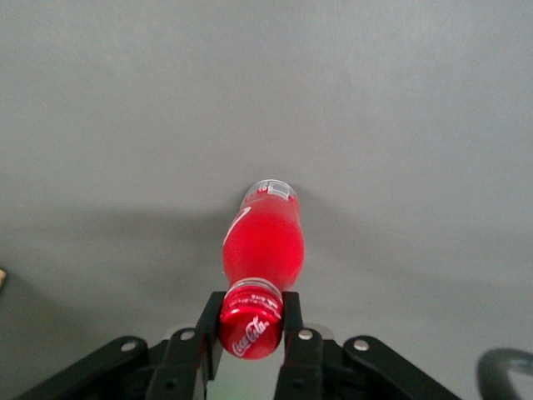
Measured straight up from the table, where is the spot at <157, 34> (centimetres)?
0.0 cm

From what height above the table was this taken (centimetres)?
31.7 cm

